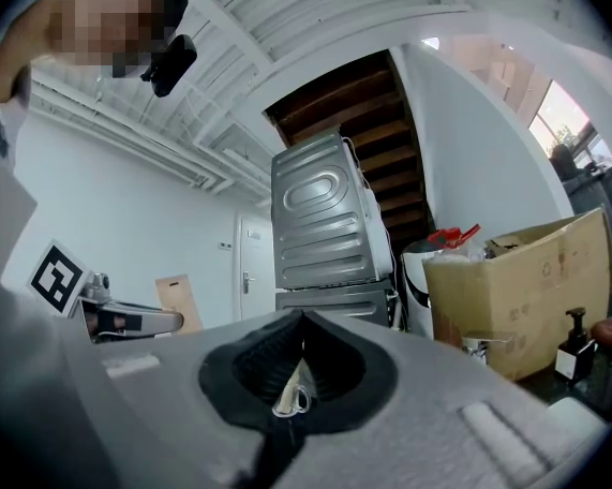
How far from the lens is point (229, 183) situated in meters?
1.971

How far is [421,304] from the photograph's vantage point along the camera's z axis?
3.381 feet

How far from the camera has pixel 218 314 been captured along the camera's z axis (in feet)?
6.281

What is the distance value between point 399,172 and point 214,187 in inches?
95.62

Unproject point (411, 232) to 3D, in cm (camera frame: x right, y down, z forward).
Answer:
(156.7, -15.7, 216.8)

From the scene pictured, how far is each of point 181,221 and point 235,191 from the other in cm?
108.0

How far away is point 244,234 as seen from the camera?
259.2 cm

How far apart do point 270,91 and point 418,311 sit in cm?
214.4

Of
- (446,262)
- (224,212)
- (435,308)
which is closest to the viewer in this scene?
(446,262)

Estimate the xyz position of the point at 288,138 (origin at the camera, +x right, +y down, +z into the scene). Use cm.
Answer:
(-18.0, -112.3, 149.8)

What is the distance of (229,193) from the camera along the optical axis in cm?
241.6

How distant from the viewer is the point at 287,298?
75.3 centimetres

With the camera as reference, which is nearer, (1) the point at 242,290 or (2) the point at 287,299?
(2) the point at 287,299

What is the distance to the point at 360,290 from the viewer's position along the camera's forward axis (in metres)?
0.606

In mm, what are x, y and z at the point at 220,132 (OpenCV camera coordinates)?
(-896, -1151, 1315)

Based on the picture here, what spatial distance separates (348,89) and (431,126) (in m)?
0.842

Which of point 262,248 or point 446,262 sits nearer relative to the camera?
point 446,262

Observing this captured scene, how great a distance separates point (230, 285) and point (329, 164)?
6.951ft

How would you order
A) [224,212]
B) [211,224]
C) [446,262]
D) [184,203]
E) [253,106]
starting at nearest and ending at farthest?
1. [446,262]
2. [253,106]
3. [184,203]
4. [211,224]
5. [224,212]

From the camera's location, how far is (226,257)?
220.8cm

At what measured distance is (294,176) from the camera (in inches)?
33.59

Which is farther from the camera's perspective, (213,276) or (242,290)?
(242,290)

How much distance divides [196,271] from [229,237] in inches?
28.93
